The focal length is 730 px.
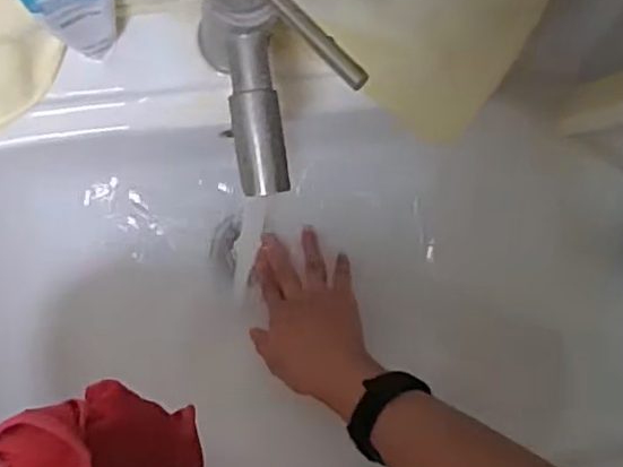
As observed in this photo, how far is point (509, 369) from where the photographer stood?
581 mm

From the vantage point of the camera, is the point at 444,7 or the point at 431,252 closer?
the point at 444,7

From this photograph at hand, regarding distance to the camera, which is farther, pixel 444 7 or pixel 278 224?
pixel 278 224

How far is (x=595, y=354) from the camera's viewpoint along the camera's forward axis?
1.973ft

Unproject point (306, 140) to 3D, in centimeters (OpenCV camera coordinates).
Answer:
(-0.4, -8.2, 66.3)

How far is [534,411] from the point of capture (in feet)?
1.899

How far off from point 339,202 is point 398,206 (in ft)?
0.188

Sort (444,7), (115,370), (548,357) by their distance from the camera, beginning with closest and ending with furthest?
(444,7)
(548,357)
(115,370)

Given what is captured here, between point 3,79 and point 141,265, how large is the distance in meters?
0.215

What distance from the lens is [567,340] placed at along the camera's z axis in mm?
588

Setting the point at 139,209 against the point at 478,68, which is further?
the point at 139,209

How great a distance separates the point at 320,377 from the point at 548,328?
7.35 inches

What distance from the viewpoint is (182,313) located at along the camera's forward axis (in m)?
0.663

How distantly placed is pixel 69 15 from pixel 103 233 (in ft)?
0.831

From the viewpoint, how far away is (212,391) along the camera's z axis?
657 mm

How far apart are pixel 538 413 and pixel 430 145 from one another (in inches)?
9.16

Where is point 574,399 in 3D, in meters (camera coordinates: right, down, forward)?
(0.218, 0.138, 0.603)

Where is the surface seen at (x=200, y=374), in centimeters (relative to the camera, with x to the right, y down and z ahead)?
(-10.1, 13.0, 66.0)

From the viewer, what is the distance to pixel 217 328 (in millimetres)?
666

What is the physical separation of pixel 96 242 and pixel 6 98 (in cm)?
17.3

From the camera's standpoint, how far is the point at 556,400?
23.19 inches

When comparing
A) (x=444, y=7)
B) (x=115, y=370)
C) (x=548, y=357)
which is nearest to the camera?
(x=444, y=7)

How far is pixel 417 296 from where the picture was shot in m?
0.613
